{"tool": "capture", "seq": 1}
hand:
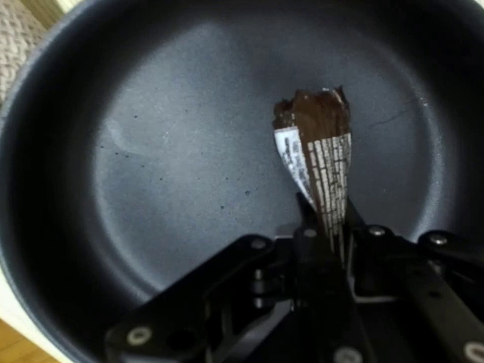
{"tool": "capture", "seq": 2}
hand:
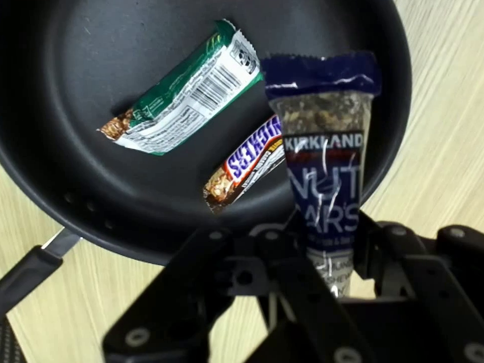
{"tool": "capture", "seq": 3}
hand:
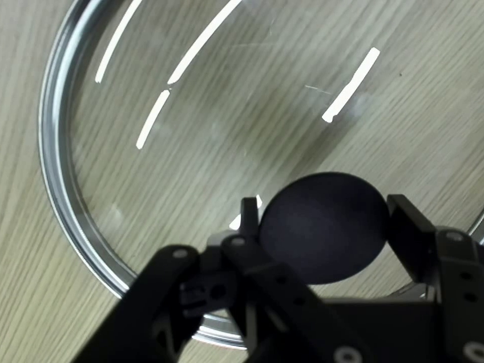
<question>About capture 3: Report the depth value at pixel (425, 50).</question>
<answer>19.4 centimeters</answer>
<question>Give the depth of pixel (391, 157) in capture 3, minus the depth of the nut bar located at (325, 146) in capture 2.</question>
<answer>10.0 centimeters</answer>
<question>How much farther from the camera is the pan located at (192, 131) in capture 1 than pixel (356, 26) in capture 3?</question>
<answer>3.8 centimeters</answer>
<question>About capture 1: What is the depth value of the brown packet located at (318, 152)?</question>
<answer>13.3 centimeters</answer>
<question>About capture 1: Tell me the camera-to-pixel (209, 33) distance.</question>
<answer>20.1 centimeters</answer>
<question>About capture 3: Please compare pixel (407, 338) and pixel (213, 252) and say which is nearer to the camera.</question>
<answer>pixel (407, 338)</answer>
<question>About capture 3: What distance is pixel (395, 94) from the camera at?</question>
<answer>20.5 centimeters</answer>
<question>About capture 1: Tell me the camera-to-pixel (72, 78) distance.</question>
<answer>17.8 centimeters</answer>
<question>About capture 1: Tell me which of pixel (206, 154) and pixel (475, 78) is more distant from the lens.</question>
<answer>pixel (206, 154)</answer>
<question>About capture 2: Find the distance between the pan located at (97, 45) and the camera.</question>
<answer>26.6 centimeters</answer>
